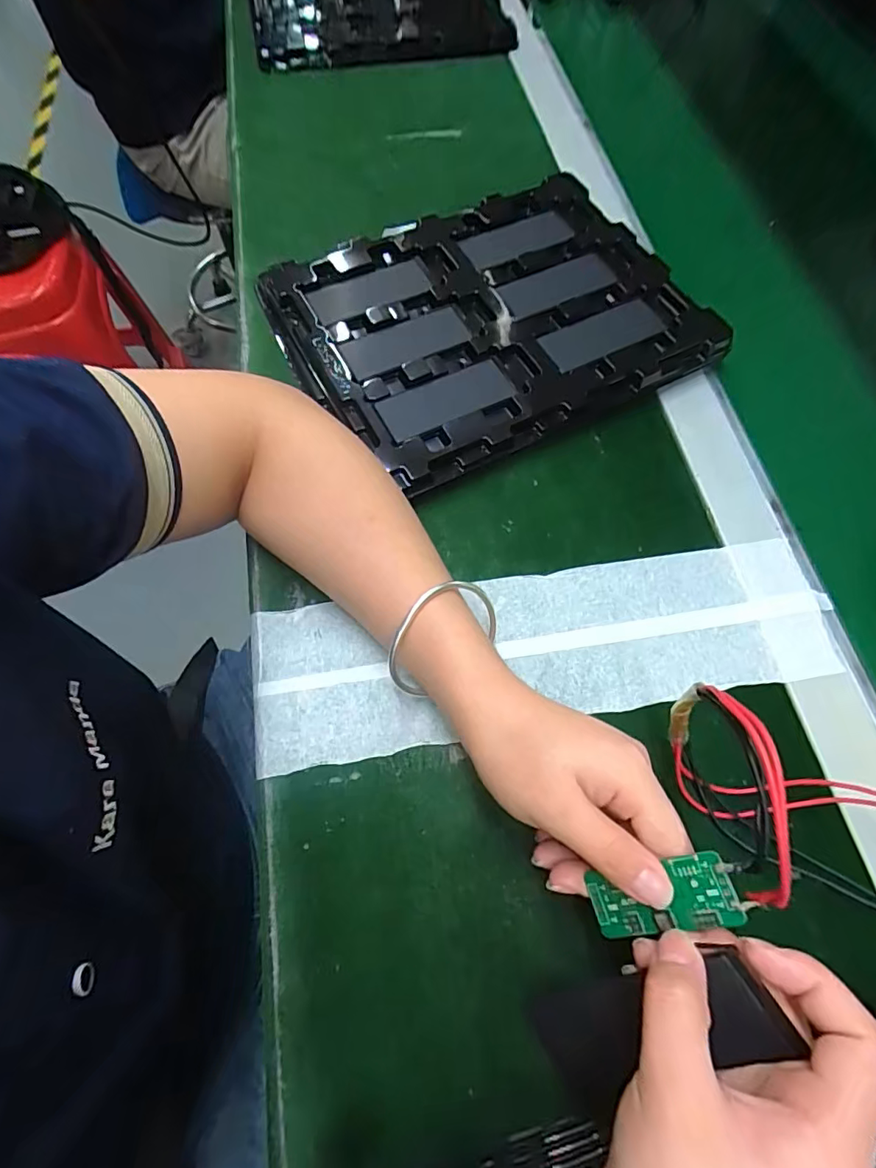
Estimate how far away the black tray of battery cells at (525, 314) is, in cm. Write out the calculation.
Edges: (314, 398), (649, 250)
Actual size ≈ 27.8 cm
Size in pixels = √((649 − 314)² + (398 − 250)²) = 366 px
Focal length ≈ 500 px
Distance from the camera = focal length × actual size / size in pixels = 500 × 27.8 / 366 = 38.0 cm
